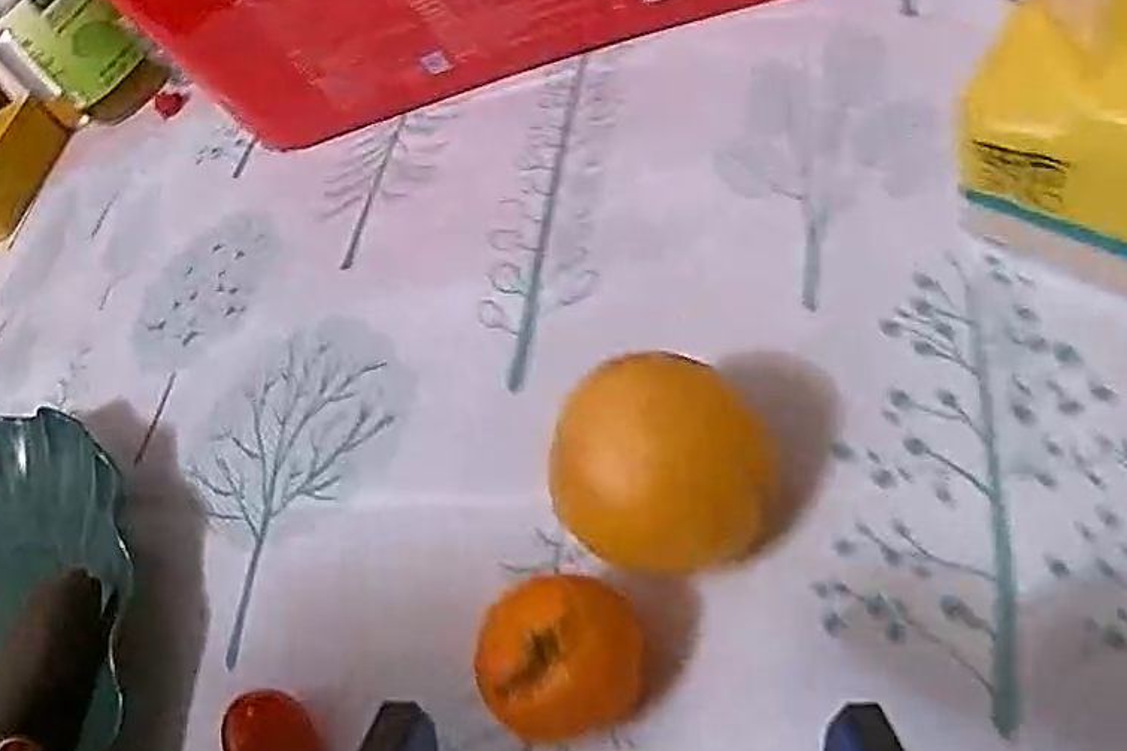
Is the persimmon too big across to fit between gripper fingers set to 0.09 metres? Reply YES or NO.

NO.

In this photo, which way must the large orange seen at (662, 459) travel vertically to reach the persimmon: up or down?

Down.

